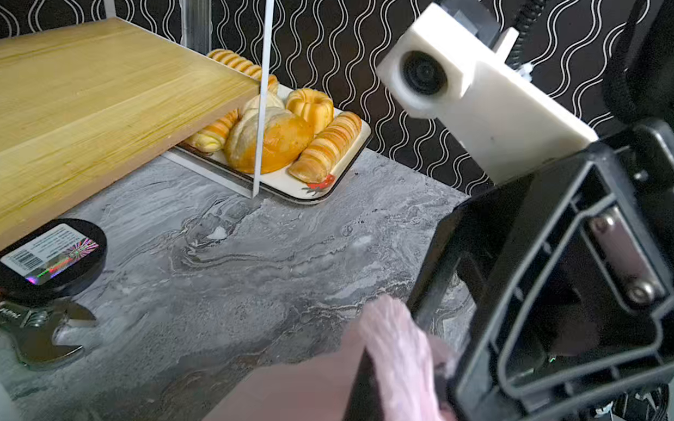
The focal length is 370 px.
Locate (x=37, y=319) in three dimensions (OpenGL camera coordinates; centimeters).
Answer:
(-24.4, -8.1, -36.3)

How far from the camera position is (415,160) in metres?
0.690

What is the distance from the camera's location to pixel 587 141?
117 millimetres

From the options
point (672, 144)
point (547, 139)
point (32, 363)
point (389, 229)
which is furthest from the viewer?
point (389, 229)

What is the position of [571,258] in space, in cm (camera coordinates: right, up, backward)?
(7.4, -1.4, -10.9)

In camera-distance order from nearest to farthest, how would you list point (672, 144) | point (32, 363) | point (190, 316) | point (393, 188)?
point (672, 144) < point (32, 363) < point (190, 316) < point (393, 188)

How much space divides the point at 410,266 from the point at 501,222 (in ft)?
1.152

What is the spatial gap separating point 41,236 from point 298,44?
18.20 inches

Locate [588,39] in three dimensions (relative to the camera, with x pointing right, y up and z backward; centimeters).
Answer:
(35.5, 22.5, -44.4)

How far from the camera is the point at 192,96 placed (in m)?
0.366

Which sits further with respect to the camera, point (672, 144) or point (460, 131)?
point (460, 131)

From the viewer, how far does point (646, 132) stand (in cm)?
10.1

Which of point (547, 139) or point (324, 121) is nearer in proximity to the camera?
point (547, 139)

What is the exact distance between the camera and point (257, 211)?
19.99 inches

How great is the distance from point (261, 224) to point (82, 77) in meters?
0.231

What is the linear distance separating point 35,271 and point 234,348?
0.184m

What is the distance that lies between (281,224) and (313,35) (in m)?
0.349

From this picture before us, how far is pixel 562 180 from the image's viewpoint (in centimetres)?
10.4

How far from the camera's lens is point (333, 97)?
0.701 m

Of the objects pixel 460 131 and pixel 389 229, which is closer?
pixel 460 131

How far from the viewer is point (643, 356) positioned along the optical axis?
0.097 meters

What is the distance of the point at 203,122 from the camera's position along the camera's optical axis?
1.159 ft

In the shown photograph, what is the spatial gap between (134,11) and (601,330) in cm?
76.4
